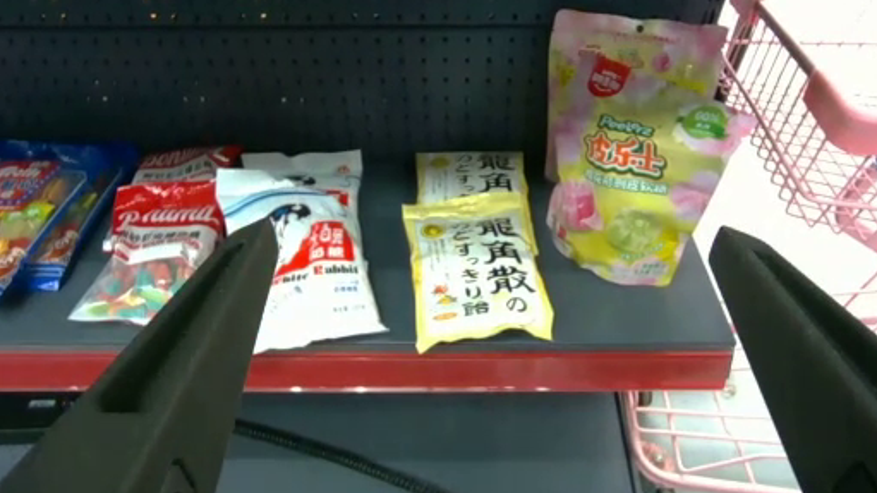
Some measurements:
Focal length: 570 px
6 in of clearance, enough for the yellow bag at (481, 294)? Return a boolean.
True
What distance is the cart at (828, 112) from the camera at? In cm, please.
Estimated at 42.3 cm.
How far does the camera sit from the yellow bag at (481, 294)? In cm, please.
Around 52.8 cm.
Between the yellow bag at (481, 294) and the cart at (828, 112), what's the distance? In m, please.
That's roughly 0.310 m.
